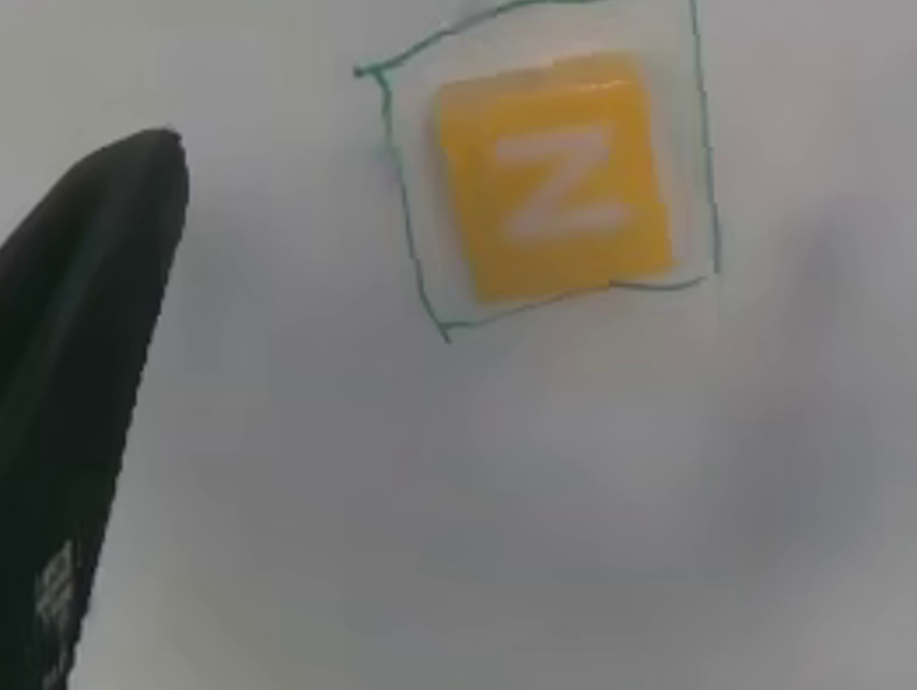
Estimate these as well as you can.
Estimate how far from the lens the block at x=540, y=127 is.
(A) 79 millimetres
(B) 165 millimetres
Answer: (B) 165 millimetres
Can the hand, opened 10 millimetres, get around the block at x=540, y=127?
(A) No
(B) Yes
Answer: (A) No
